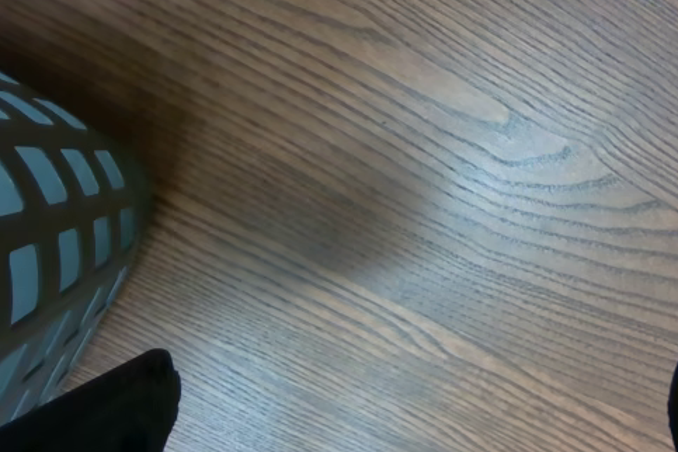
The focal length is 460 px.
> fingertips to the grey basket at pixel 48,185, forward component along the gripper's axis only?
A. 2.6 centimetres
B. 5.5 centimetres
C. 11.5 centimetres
B
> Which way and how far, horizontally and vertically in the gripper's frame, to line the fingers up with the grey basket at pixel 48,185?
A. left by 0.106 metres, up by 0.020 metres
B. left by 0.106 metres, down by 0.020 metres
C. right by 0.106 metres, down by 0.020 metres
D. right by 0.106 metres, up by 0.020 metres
A
